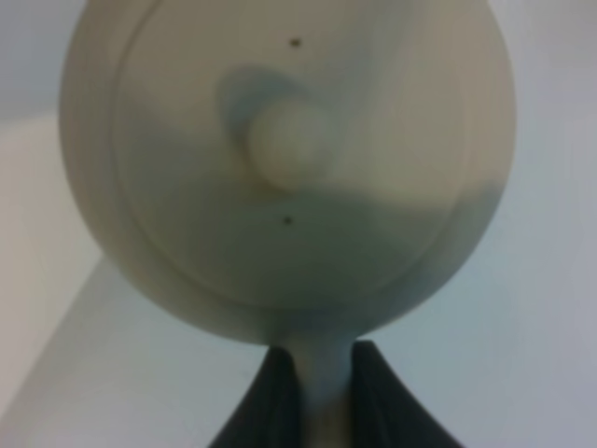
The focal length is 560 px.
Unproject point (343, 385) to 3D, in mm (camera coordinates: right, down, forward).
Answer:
(9, 31, 110)

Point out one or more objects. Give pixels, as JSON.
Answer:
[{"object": "brown teapot", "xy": [290, 159]}]

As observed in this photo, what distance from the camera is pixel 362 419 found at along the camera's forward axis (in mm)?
95

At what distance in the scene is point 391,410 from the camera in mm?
87

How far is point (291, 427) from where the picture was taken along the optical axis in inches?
3.66

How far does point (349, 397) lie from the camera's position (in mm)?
108

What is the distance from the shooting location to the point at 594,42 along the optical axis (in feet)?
0.63

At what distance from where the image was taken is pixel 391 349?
224mm

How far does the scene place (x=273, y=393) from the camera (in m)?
0.09

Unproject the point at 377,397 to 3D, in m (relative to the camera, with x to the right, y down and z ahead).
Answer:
(0.013, 0.027, 0.091)

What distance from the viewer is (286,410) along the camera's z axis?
9.0cm
